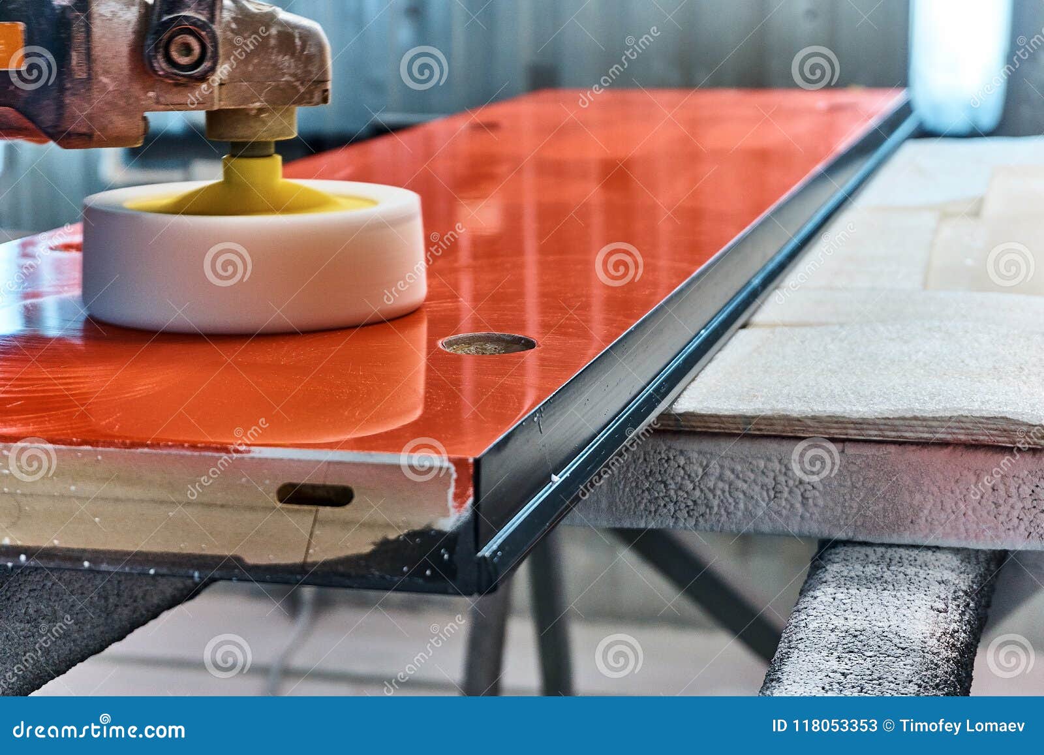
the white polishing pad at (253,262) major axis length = 150 mm
